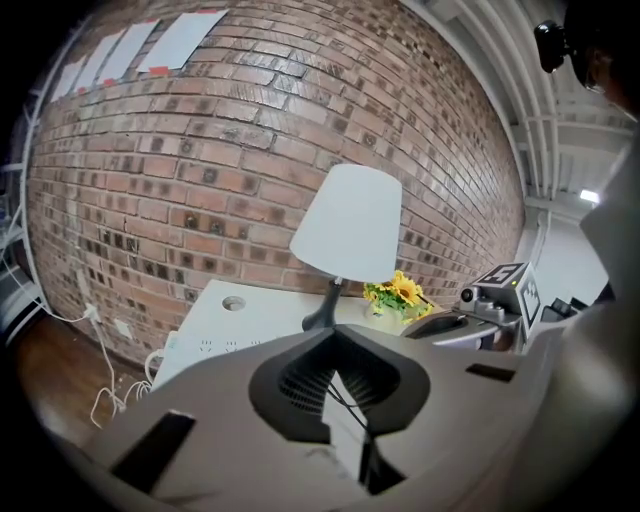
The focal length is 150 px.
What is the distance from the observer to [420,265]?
647 mm

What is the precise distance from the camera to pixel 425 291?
2.420 feet

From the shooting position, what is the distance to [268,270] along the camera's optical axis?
1.396ft

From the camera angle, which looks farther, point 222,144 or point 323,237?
point 222,144

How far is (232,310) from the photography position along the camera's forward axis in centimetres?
30.8

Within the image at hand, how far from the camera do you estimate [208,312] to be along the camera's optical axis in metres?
0.264

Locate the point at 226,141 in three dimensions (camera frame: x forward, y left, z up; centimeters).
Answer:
(28.1, 26.4, 27.0)

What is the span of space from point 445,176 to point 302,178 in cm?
61.9

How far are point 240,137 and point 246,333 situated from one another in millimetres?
458

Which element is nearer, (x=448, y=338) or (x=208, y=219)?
(x=448, y=338)

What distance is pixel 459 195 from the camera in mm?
608

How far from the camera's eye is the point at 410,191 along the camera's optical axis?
501mm

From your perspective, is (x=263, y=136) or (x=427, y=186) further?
(x=427, y=186)

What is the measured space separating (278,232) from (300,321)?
0.803 ft

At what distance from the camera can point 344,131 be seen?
36.5 centimetres

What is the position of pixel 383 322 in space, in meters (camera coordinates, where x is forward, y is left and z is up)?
(0.407, -0.151, -0.216)

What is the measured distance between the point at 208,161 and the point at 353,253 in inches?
16.34
